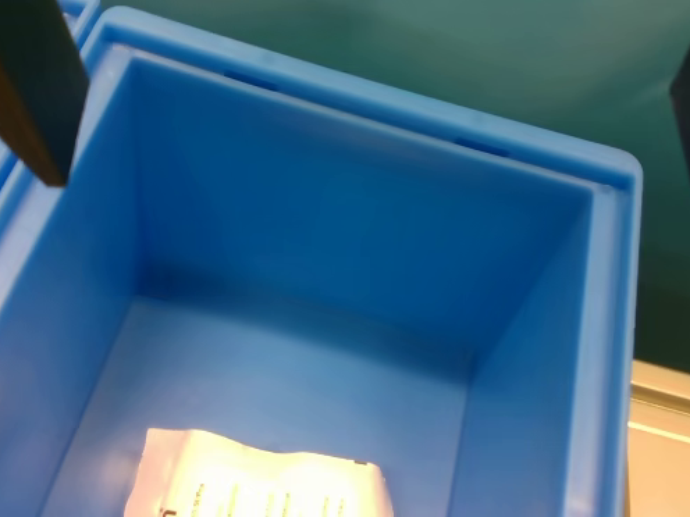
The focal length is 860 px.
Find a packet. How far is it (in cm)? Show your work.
Pixel: (266, 478)
Edges: (137, 472), (381, 472)
Apparent size = 381 − 137 = 244 px
True size ≈ 8.3 cm
Depth = focal length × true size ÷ apparent size = 860 × 8.3 ÷ 244 = 29.3 cm
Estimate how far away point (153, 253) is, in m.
0.313
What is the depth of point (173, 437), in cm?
29.7
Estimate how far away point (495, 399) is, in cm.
27.7
